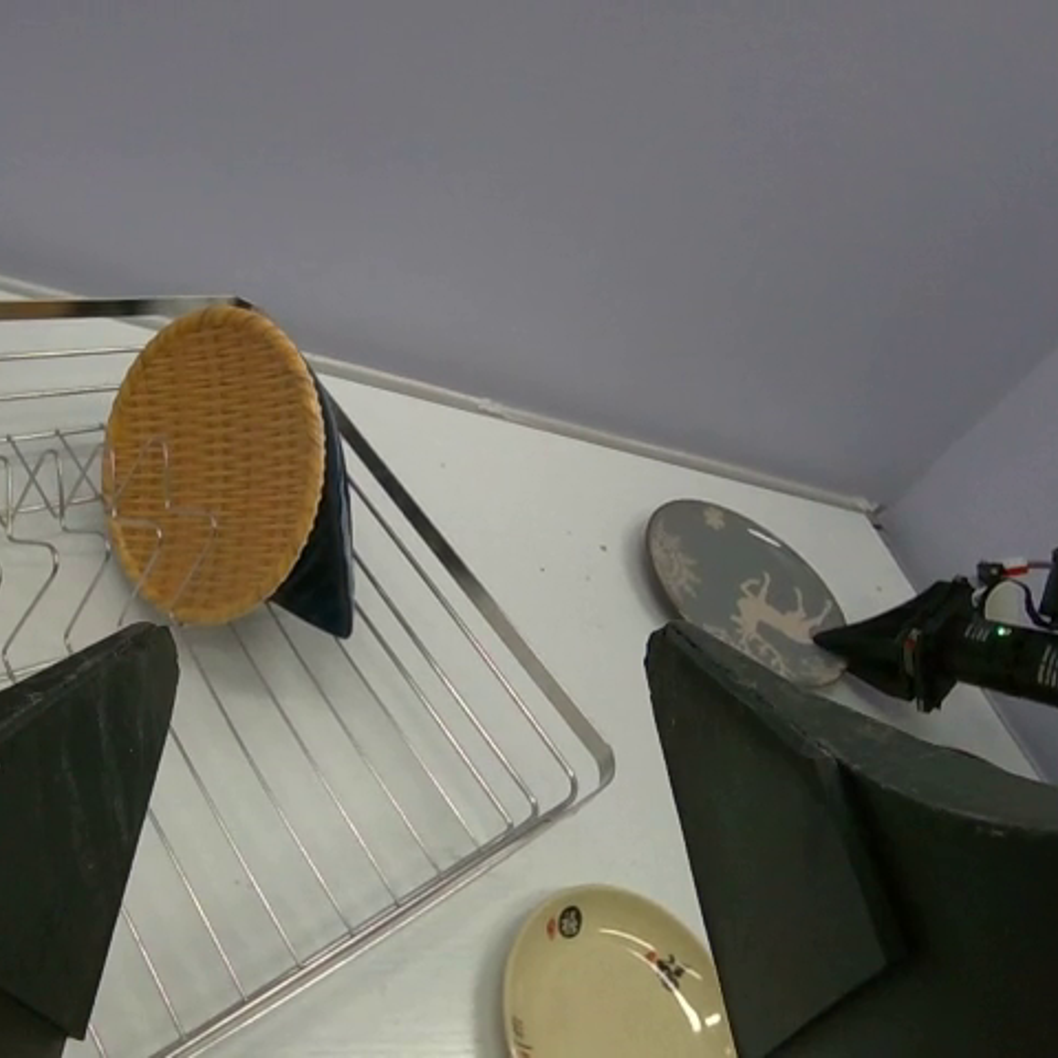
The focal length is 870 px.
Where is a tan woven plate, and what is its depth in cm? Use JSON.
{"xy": [214, 435], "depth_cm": 47.7}
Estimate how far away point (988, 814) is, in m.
0.064
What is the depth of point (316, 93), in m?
0.628
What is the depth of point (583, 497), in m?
0.792
